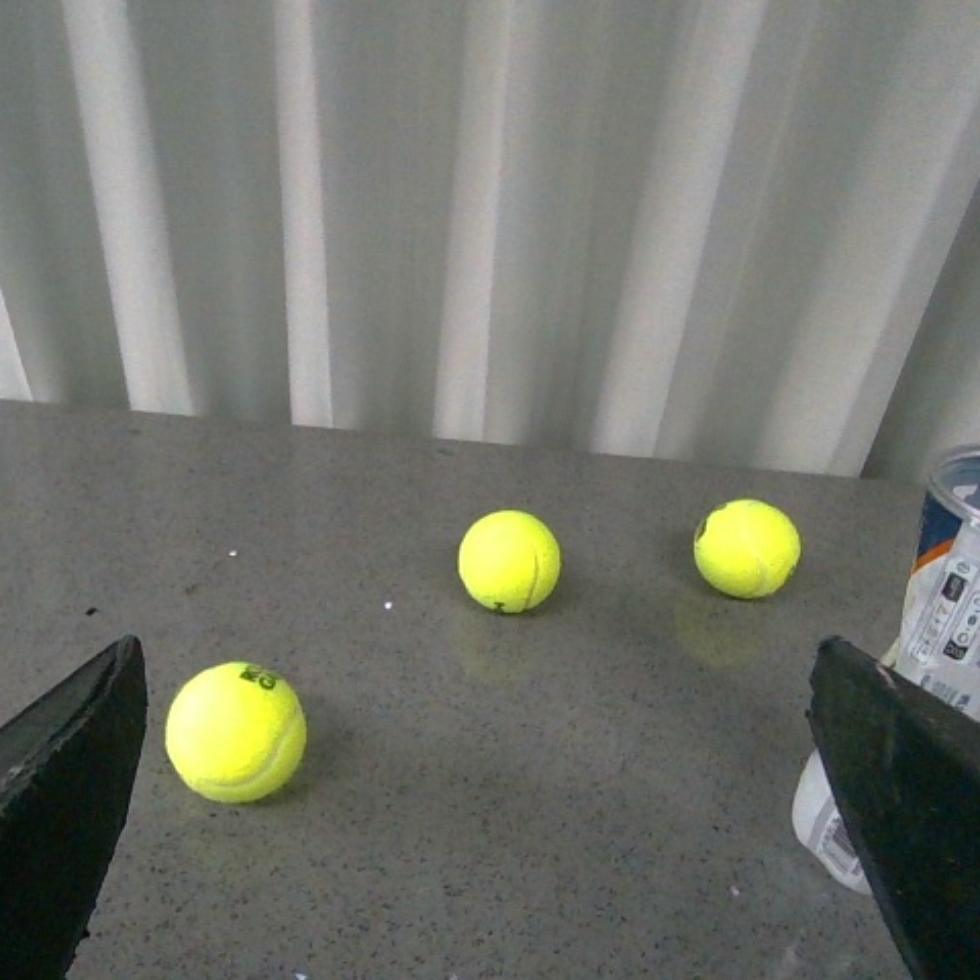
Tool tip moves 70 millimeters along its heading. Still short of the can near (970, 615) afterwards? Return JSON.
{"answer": true}
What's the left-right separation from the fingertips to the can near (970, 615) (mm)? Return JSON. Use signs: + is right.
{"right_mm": 199}
